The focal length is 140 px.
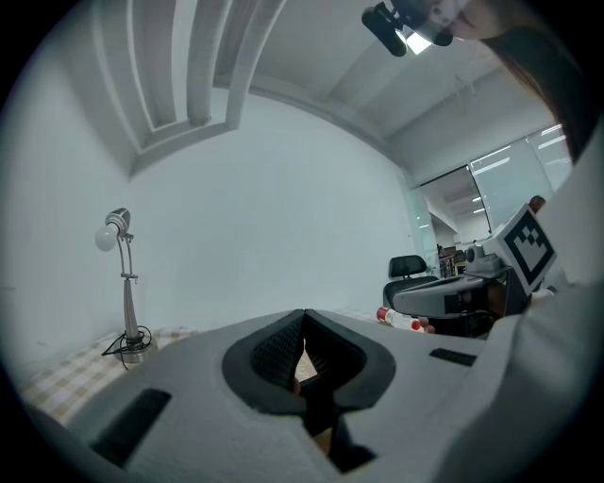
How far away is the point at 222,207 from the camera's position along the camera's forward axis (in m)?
0.612

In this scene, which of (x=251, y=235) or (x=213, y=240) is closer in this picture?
(x=213, y=240)

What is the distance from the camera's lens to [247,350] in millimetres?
49

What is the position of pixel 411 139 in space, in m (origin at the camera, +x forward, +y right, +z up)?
(2.003, 2.099, 1.950)

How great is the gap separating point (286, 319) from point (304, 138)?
48.04 inches

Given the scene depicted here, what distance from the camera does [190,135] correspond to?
22.92 inches

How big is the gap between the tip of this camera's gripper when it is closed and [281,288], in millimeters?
591

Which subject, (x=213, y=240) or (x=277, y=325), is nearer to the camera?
(x=277, y=325)

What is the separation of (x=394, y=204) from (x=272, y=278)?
4.883 feet

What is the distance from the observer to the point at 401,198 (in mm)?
1544

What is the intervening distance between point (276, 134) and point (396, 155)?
2.735 metres

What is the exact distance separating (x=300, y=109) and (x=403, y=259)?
5.525 feet

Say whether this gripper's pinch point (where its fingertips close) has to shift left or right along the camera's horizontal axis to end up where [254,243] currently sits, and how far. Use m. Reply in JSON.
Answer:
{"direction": "left", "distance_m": 0.234}

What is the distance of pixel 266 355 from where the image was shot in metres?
0.059

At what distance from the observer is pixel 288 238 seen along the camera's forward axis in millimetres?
734

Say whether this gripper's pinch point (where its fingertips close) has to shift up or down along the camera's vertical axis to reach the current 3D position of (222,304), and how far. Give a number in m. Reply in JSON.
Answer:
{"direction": "down", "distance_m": 0.223}

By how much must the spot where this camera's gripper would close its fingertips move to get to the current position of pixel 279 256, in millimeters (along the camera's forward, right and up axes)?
(583, -120, -28)

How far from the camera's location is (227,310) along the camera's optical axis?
53.3 cm

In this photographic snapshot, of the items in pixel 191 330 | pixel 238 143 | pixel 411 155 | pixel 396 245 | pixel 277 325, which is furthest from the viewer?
pixel 411 155

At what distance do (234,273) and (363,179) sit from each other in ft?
4.184

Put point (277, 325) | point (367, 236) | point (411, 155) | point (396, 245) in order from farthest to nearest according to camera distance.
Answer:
point (411, 155) > point (396, 245) > point (367, 236) > point (277, 325)

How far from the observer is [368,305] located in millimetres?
903

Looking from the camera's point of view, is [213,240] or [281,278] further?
[281,278]

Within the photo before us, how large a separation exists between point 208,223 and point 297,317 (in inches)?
25.59

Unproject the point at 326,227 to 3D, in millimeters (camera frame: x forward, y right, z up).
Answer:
(864, 145, 73)

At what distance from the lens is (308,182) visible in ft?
2.878

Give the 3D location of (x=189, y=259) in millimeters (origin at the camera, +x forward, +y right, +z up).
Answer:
(505, -477, -86)
